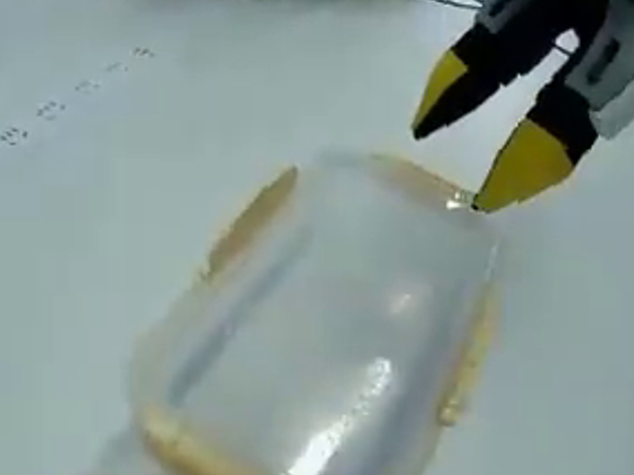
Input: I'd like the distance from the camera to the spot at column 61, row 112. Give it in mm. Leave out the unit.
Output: 352
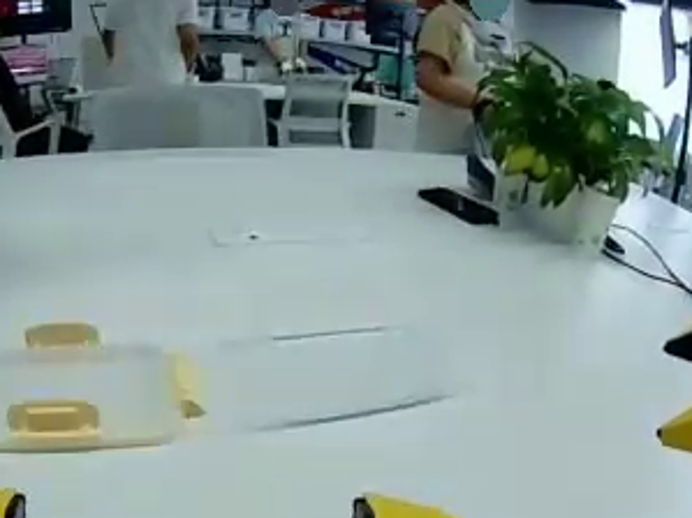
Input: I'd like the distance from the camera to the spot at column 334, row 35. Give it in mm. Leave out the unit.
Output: 5696
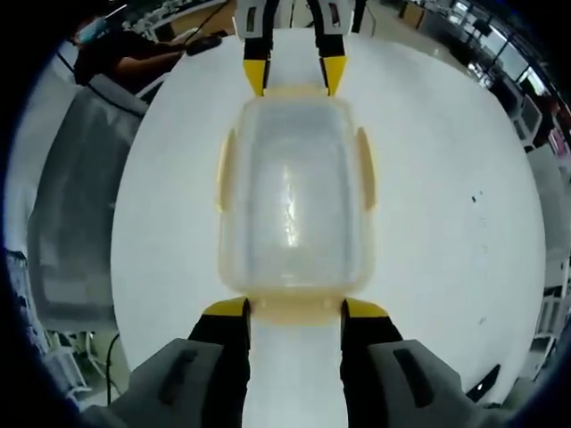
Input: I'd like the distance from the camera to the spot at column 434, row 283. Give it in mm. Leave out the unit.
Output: 177
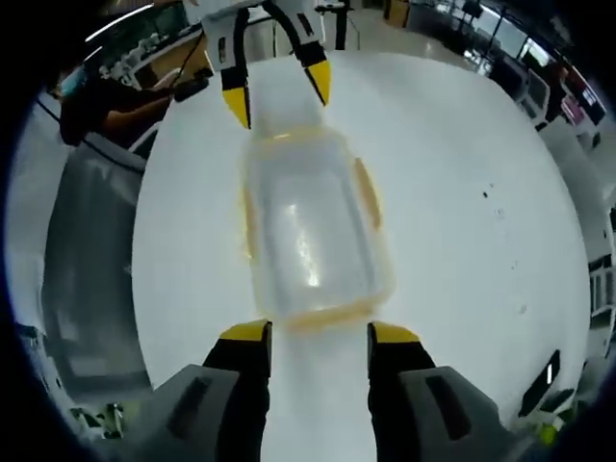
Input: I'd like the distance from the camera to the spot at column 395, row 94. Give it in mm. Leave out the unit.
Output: 315
